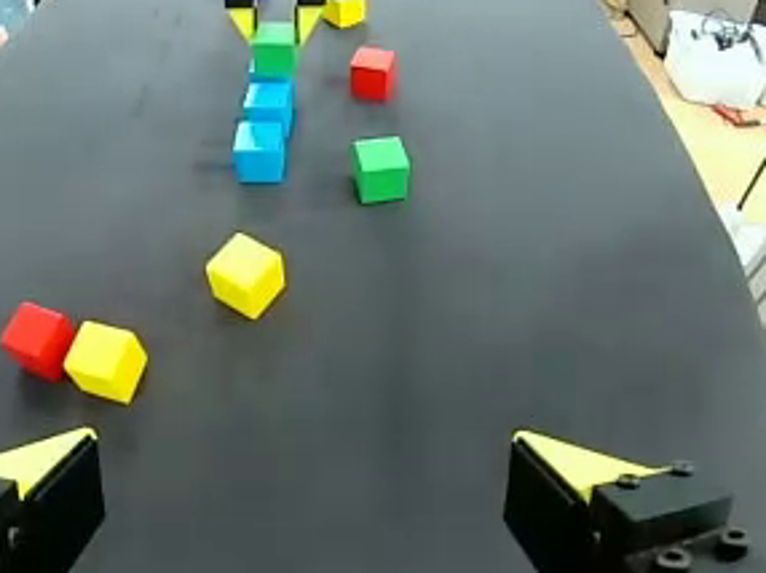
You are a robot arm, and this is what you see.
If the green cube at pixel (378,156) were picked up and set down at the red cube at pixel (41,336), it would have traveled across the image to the left.
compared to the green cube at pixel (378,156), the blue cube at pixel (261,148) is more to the left in this shot.
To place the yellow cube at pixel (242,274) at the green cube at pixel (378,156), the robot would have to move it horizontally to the right in the image.
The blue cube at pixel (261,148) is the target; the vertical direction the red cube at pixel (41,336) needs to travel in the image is up.
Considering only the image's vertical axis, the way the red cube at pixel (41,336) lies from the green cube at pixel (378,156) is down.
